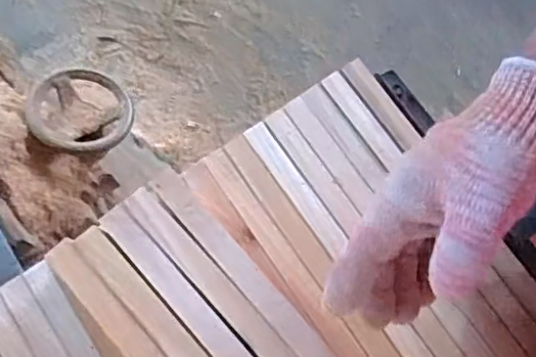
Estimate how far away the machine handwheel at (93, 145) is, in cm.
61.7
